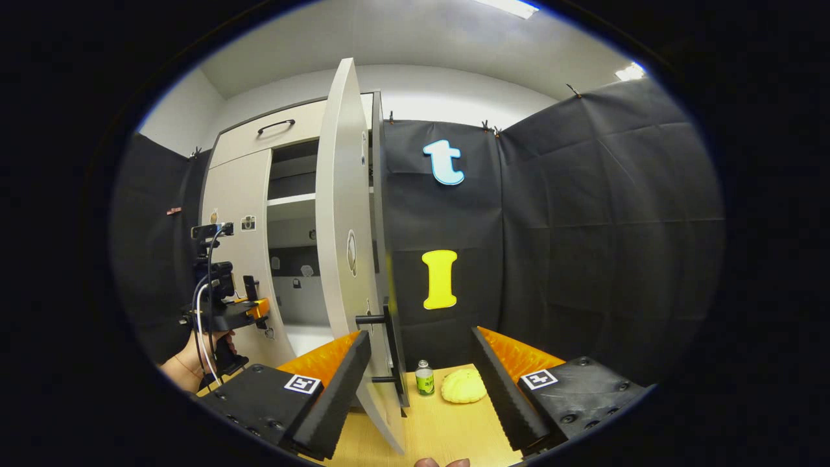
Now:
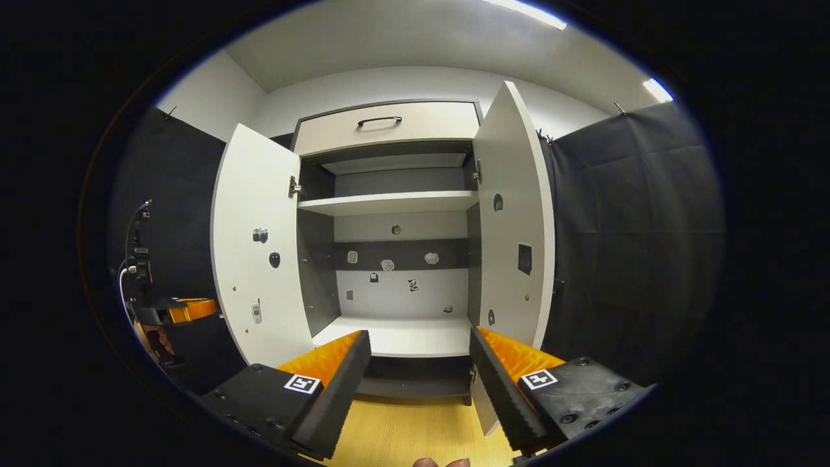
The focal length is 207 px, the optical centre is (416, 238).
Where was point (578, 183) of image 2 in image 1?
[527, 174]
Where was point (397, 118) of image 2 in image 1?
[290, 121]
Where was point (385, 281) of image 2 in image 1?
[306, 287]
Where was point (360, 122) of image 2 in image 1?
[260, 129]
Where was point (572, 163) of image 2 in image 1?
[520, 153]
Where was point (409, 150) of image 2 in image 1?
[307, 152]
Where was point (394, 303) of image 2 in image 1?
[316, 308]
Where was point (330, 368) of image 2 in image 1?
on the gripper
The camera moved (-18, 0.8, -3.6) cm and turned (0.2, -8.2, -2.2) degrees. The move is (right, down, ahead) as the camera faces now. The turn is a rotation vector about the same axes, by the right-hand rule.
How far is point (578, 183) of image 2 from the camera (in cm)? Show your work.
Match in image 1: (527, 174)
Lens distortion: too large to triangulate
Depth by eye ≈ 76.1 cm
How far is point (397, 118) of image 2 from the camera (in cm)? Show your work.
Match in image 1: (290, 121)
Lens distortion: too large to triangulate
Depth by eye ≈ 41.1 cm
